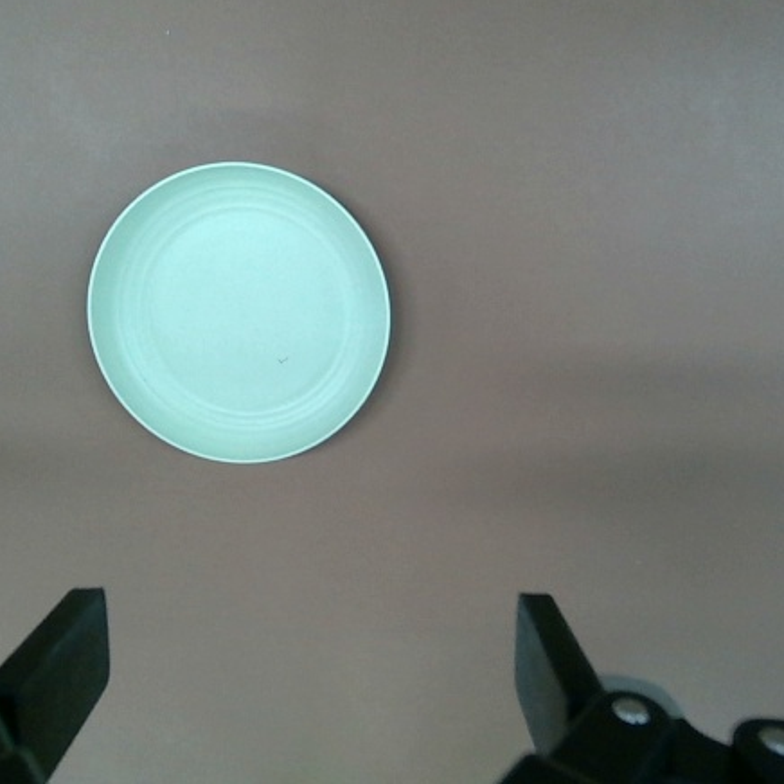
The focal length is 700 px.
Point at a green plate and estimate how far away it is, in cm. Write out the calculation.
Position in the image: (241, 313)
Opposite edges: (87, 312), (391, 312)
Size in the image = 391 − 87 = 304 px
Physical size ≈ 22.8 cm
Distance = focal length × physical size ÷ size in the image = 700 × 22.8 ÷ 304 = 52.5 cm
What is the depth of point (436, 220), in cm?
52.5
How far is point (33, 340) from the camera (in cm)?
55.2
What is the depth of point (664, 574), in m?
0.572
